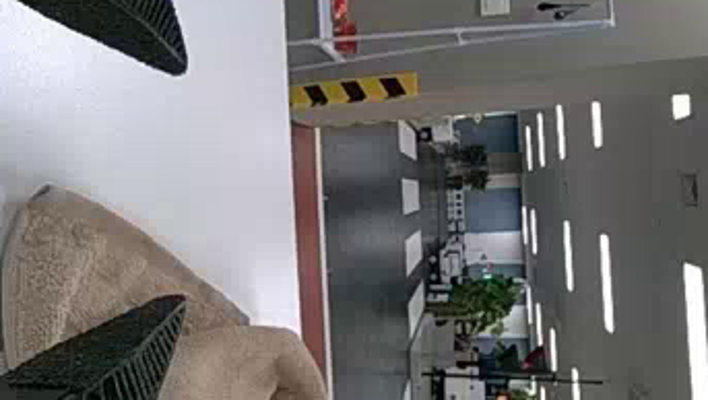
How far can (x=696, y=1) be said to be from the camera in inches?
66.86

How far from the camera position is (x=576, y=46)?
1820mm

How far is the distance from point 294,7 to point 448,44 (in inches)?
31.60

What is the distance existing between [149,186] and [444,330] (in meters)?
8.853

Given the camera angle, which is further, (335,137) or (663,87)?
(335,137)

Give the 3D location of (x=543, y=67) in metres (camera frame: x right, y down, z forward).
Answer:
(0.809, -0.567, 1.859)

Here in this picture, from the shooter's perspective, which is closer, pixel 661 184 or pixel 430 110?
pixel 430 110

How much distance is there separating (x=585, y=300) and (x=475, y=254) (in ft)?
8.030

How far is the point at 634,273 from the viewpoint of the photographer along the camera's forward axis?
481.2 cm

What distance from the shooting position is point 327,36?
1775 millimetres

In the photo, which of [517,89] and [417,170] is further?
[417,170]

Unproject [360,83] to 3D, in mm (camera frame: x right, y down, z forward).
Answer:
(31, -549, 2082)

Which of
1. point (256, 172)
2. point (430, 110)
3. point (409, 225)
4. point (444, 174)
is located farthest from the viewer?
point (444, 174)

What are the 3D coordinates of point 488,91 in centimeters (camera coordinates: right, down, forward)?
(64.4, -52.0, 210.7)

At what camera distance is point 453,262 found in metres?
9.260

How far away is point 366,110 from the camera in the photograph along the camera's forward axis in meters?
2.408

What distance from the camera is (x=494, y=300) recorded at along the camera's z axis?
8.478m

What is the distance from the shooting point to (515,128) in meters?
8.966

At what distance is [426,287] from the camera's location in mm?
8495

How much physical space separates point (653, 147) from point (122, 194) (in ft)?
15.929

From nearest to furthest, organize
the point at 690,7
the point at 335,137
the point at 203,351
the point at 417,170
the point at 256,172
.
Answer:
1. the point at 203,351
2. the point at 256,172
3. the point at 690,7
4. the point at 335,137
5. the point at 417,170

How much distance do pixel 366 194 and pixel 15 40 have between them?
4.223 meters

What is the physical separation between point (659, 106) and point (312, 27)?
11.299 feet
